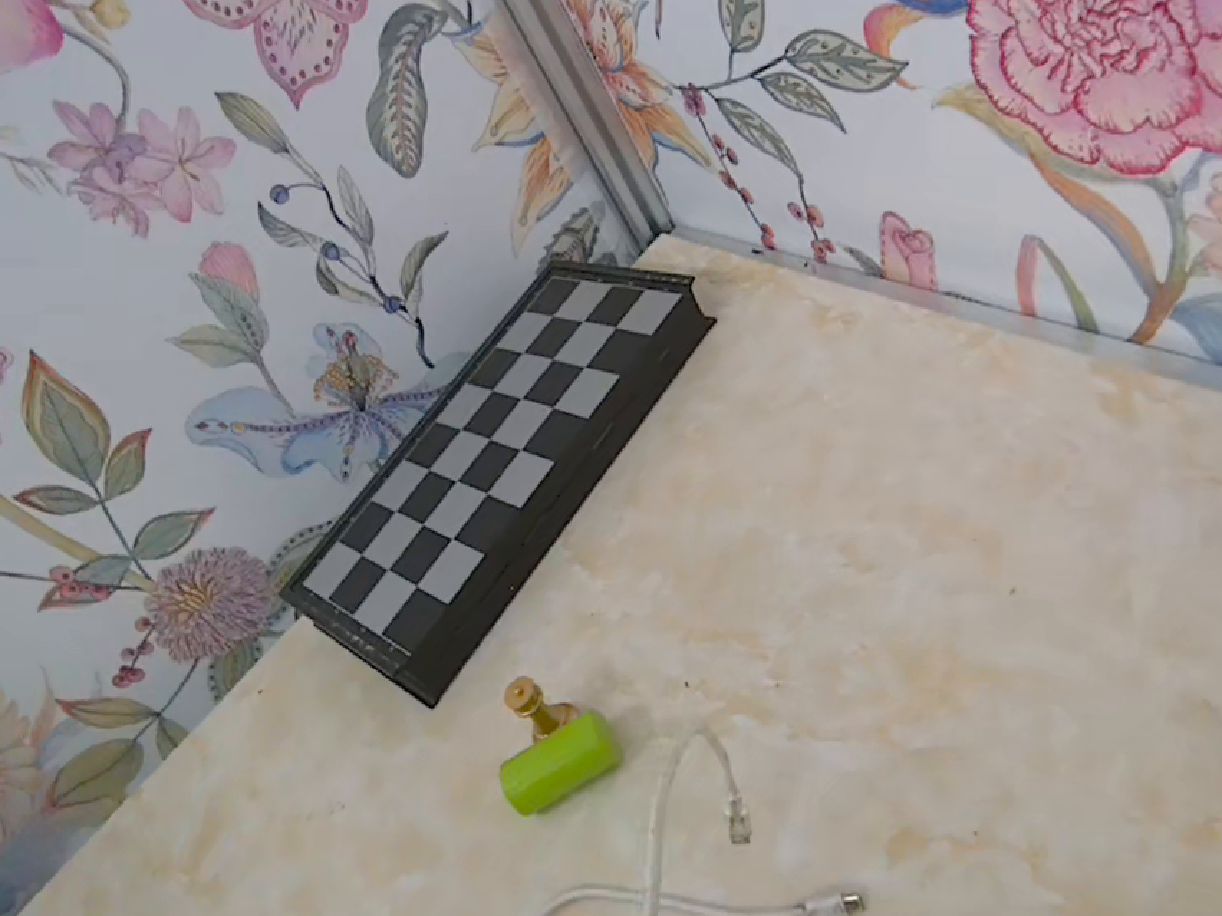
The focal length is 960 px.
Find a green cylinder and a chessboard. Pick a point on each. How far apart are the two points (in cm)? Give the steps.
Green cylinder: pixel (569, 758), depth ~ 48.8 cm
Chessboard: pixel (425, 562), depth ~ 61.5 cm
Difference in the image plane ~ 14.5 cm
Depth difference = 61.5 - 48.8 = 12.7 cm
Straight-line distance = sqrt(difference in the image plane**2 + depth difference**2) = sqrt(14.5**2 + 12.7**2) = 19.3 cm
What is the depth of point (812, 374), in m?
0.606
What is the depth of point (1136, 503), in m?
0.452
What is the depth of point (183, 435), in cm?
67.4
